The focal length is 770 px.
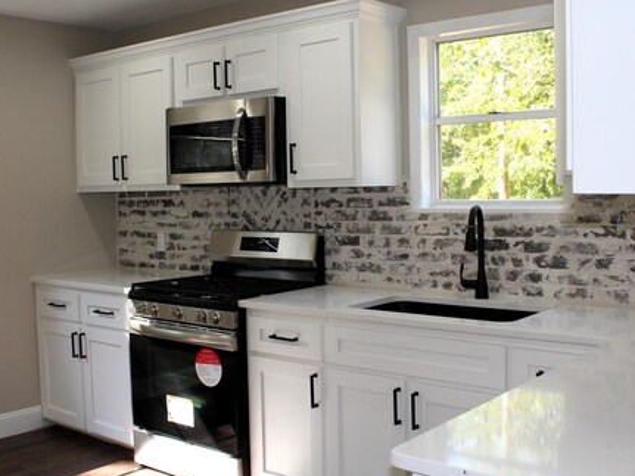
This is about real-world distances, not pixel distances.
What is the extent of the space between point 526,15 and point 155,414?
2.48 meters

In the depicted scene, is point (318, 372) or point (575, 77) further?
point (318, 372)

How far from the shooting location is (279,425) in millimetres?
3298

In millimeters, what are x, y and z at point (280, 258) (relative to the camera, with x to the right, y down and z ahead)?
(-187, 104, 3939)

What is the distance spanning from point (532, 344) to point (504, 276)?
78cm

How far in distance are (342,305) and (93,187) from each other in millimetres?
2201

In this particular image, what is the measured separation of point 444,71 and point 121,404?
2.33m

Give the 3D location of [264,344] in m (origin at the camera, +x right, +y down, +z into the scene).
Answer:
(-0.23, 0.45, 3.34)

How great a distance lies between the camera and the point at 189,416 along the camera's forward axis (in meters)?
3.55

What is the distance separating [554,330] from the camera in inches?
98.7

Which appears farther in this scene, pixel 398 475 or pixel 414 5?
pixel 414 5

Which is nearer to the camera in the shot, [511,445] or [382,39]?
[511,445]

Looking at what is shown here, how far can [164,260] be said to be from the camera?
4.74 meters

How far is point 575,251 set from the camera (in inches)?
122

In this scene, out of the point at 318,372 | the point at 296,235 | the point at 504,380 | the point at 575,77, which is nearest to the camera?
the point at 575,77

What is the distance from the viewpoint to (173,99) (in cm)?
410

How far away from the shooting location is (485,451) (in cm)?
136

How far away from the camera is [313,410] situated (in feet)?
10.4

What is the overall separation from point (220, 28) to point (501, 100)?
4.68ft

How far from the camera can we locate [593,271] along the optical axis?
3048 millimetres

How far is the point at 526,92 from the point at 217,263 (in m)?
1.91

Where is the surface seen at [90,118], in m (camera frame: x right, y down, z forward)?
(-1.36, -0.72, 4.64)

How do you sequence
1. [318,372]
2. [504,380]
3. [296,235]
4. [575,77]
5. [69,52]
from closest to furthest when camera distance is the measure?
[575,77] → [504,380] → [318,372] → [296,235] → [69,52]
